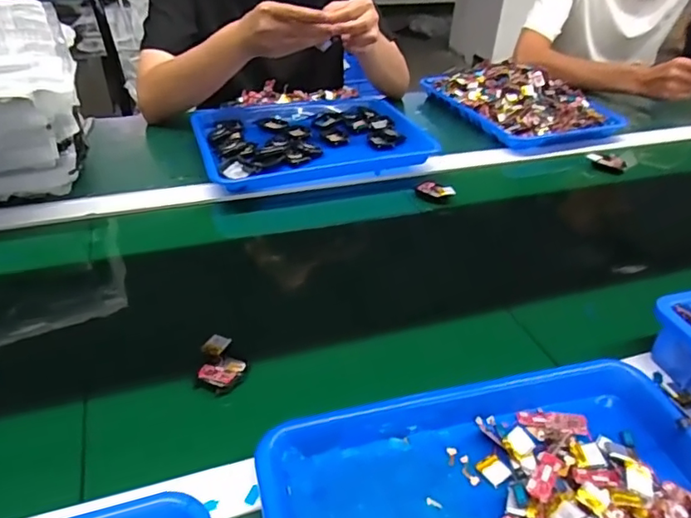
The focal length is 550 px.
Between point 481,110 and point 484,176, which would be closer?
point 484,176

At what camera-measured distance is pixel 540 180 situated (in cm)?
86.4

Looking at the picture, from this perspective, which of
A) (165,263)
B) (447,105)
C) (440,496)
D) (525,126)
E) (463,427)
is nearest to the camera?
(440,496)

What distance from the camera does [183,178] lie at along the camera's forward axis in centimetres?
74.0

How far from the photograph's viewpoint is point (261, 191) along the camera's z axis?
737 mm

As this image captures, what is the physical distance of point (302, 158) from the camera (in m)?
0.767

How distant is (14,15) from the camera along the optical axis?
68.7 cm

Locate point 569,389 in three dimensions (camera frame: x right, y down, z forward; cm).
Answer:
(19.3, 11.3, 47.3)

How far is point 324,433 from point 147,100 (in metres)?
0.629

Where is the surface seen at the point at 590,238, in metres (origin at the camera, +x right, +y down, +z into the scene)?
(0.626, -0.052, 1.395)

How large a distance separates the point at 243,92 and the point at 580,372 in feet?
2.390

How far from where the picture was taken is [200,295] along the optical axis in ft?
3.832

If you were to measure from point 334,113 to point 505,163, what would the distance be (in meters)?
0.287

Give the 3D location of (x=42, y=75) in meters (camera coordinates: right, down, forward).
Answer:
(-0.330, -0.200, 0.597)

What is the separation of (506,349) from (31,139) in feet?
1.877

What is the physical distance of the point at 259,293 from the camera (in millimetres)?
1193

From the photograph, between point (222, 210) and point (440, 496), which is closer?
point (440, 496)

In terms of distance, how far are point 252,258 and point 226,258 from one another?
0.056 m

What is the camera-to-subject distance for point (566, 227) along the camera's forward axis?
139.5cm

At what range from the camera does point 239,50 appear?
773mm

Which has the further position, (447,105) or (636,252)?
(636,252)

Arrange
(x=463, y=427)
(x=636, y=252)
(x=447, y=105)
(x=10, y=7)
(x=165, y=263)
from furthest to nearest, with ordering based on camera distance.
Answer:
1. (x=636, y=252)
2. (x=165, y=263)
3. (x=447, y=105)
4. (x=10, y=7)
5. (x=463, y=427)

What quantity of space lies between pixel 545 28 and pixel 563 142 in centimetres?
40.1
